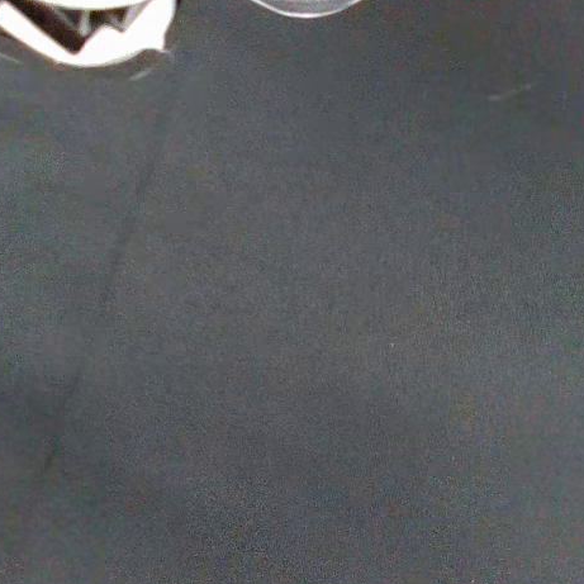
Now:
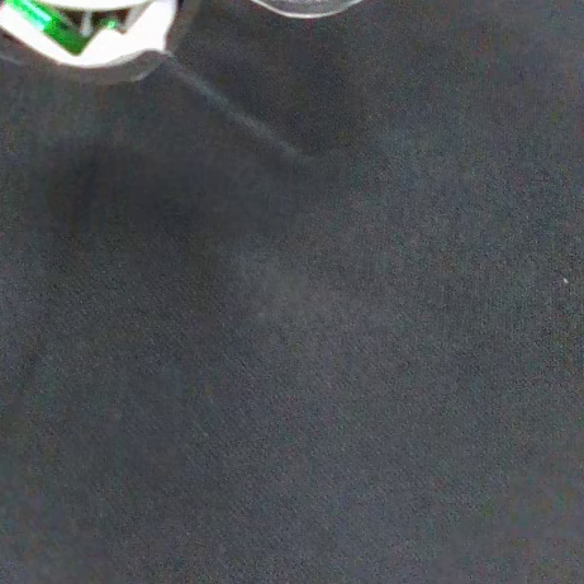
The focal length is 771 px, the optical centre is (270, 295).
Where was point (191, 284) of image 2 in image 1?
[170, 328]
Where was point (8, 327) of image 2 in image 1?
[63, 347]
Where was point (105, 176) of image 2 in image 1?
[123, 258]
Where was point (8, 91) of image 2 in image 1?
[67, 201]
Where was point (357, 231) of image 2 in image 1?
[273, 300]
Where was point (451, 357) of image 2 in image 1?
[321, 382]
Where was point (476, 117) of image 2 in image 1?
[355, 230]
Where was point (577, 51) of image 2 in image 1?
[426, 188]
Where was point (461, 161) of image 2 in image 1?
[342, 259]
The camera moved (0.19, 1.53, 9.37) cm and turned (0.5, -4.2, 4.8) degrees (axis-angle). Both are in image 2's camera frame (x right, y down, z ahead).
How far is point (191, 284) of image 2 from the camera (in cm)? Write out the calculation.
In image 1: (170, 328)
Lens distortion: small
Corrected for the turn = (170, 328) rotated by (-0.5, 4.2, -4.8) degrees = (230, 340)
Shift in y = 340 - 284 = 56 px
Pixels from centre = 340 - 295 = 45 px
Depth = (focal length · move down - pixels from centre · move ahead) / shift = (771 · 1.53 - 45 · 9.37) / 56 = (1179.63 - 421.65) / 56 = 757.98 / 56 = 13.5 cm
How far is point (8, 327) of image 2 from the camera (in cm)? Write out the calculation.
In image 1: (63, 347)
Lens distortion: small
Corrected for the turn = (63, 347) rotated by (-0.5, 4.2, -4.8) degrees = (128, 367)
Shift in x = 128 - 8 = 120 px
Pixels from centre = 128 - 270 = -142 px
Depth = (focal length · move right - pixels from centre · move ahead) / shift = (771 · 0.19 - (-142) · 9.37) / 120 = (146.49 - (-1330.54)) / 120 = 1477.03 / 120 = 12.3 cm
